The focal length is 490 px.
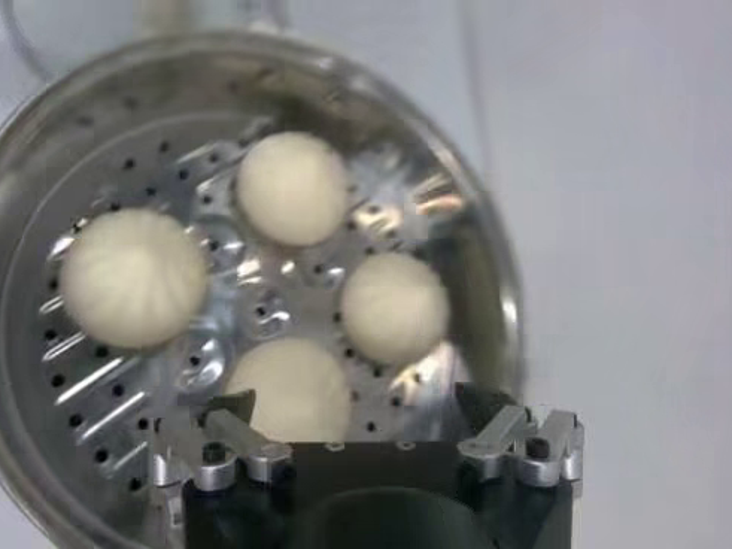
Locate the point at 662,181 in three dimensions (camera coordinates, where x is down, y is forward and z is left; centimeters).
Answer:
(-8.3, 45.4, -26.4)

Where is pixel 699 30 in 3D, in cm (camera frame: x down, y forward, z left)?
(-20.8, 43.8, -28.5)

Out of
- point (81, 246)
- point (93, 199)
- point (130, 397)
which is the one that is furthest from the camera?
point (93, 199)

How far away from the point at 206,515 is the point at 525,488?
0.307ft

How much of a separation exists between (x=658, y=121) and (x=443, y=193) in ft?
0.848

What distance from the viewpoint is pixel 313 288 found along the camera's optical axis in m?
0.312

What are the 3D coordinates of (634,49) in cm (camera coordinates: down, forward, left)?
(-21.7, 49.1, -25.9)

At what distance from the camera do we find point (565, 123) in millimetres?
560

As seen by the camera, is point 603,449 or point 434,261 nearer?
point 434,261

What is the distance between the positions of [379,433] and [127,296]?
17.6 cm

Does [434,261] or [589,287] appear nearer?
[434,261]

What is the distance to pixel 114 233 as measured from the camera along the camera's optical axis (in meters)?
0.230

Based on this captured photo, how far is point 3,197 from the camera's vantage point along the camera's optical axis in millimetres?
219

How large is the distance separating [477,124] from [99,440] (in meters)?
0.588

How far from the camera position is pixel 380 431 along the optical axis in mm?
314

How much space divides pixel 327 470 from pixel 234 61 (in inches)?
9.53

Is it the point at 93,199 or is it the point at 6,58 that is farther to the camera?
the point at 6,58

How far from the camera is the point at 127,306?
226mm

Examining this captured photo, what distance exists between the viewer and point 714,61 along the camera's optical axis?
1.398ft

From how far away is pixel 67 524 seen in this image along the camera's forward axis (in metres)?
0.202

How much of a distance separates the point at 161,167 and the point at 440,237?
0.631 feet

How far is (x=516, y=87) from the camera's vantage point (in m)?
0.638

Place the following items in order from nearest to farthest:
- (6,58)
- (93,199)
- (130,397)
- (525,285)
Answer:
(130,397)
(93,199)
(6,58)
(525,285)
